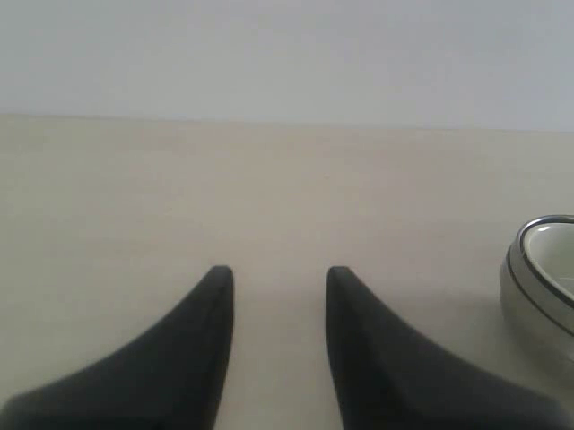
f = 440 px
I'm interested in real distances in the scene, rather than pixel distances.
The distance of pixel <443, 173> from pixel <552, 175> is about 15.2 cm.
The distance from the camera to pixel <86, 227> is 43.9 cm.
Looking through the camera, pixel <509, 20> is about 61.7 cm away.
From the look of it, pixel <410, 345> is 7.7 cm from the camera.
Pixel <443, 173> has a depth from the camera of 58.7 cm.
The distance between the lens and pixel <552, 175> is 60.2 cm.
